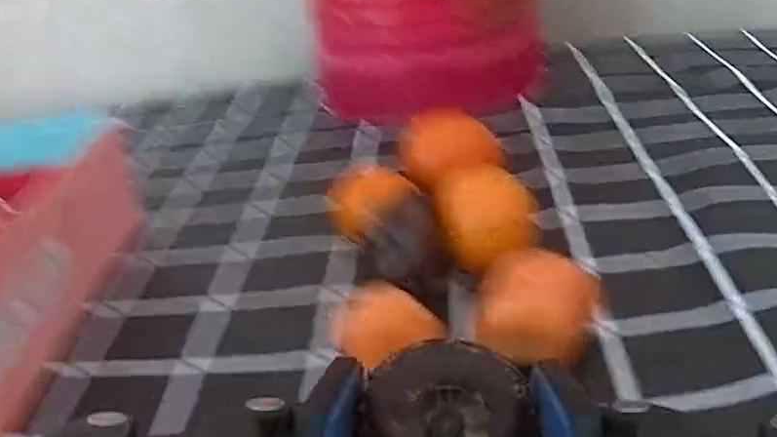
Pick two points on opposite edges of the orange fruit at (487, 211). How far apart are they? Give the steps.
Actual size: about 3.3 cm
Edges: (445, 235), (527, 189)
Size in pixels = sqrt((527 - 445)^2 + (235 - 189)^2) = 94 px
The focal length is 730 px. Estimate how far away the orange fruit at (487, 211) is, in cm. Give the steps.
Depth = focal length * actual size / size in pixels = 730 * 3.3 / 94 = 25.6 cm
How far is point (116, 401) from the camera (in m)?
0.215
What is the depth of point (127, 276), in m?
0.289
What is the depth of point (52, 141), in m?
0.309
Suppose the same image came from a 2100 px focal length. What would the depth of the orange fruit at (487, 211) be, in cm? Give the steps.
Depth = focal length * actual size / size in pixels = 2100 * 3.3 / 94 = 73.7 cm
